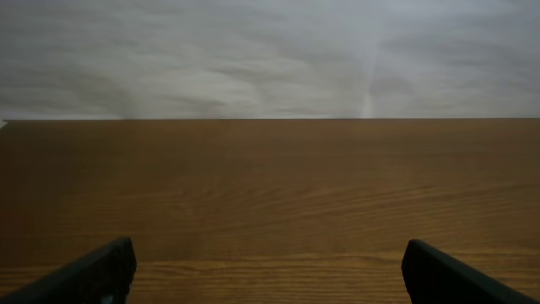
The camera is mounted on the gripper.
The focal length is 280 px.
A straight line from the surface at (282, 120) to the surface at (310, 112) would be 3 in long.
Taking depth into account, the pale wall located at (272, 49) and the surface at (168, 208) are 15 in apart.
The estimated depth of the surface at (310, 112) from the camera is 26 in.
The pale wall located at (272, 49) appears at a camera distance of 23 in.
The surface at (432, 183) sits 17 in from the camera.
